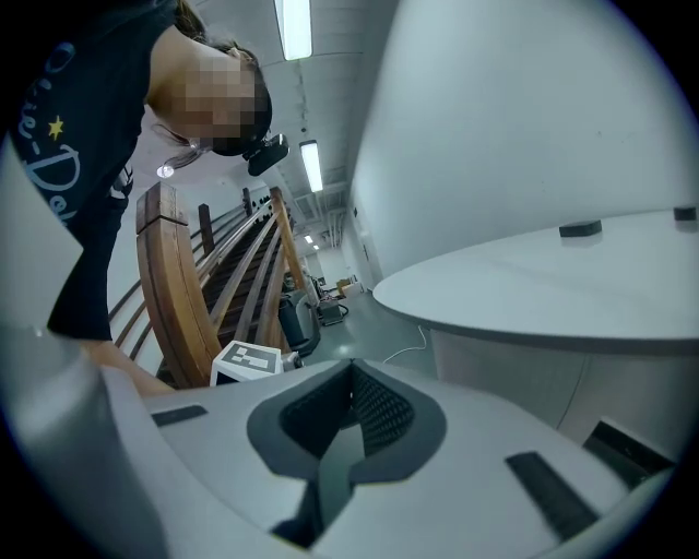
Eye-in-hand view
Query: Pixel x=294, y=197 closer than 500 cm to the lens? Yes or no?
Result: Yes.
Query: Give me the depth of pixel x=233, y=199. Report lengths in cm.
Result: Approximately 400 cm.
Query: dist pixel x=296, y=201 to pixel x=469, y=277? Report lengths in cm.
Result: Approximately 374 cm.
